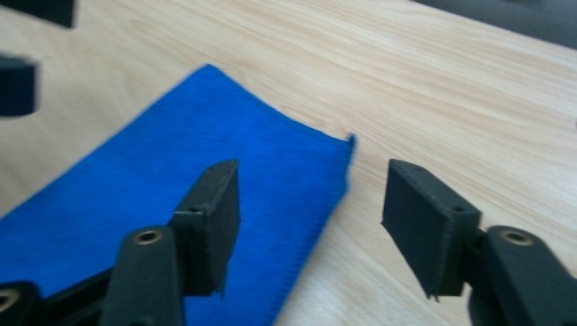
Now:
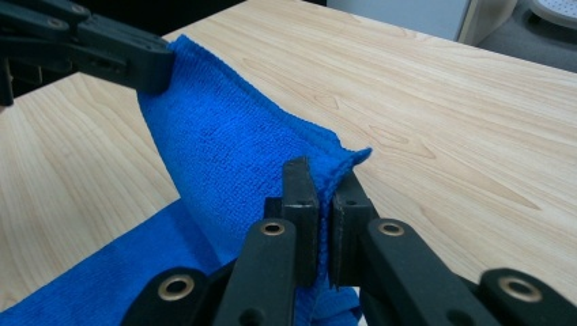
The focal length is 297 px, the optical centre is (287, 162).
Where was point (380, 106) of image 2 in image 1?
[295, 79]
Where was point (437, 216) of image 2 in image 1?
[353, 223]
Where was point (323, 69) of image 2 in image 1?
[230, 32]
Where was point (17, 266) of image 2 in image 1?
out of view
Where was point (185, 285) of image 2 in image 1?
on the gripper
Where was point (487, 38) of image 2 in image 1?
out of view
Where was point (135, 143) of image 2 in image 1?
out of view
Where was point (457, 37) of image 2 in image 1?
out of view
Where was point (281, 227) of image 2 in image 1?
on the gripper
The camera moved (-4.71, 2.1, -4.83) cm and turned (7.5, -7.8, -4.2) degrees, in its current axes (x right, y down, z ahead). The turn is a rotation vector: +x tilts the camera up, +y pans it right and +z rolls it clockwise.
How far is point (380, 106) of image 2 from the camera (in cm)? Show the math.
Match in image 1: (295, 79)
Lens distortion: small
With the camera's turn undone = (295, 79) rotated by (-7.5, 7.8, 4.2) degrees = (340, 121)
Disparity in x = 340 − 380 = -40 px
Pixels from centre = 340 − 287 = 53 px
Depth = (focal length × move right − pixels from centre × move ahead) ÷ disparity = (297 × (-4.71) − 53 × (-4.83)) ÷ (-40) = (-1398.87 − (-255.99)) ÷ (-40) = -1142.88 ÷ (-40) = 28.6 cm
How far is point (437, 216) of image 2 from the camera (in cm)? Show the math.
Match in image 1: (353, 223)
Lens distortion: small
With the camera's turn undone = (353, 223) rotated by (-7.5, 7.8, 4.2) degrees = (394, 275)
Disparity in y = 275 − 216 = 59 px
Pixels from centre = 275 − 162 = 113 px
Depth = (focal length × move down − pixels from centre × move ahead) ÷ disparity = (297 × 2.1 − 113 × (-4.83)) ÷ 59 = (623.7 − (-545.79)) ÷ 59 = 1169.49 ÷ 59 = 19.8 cm
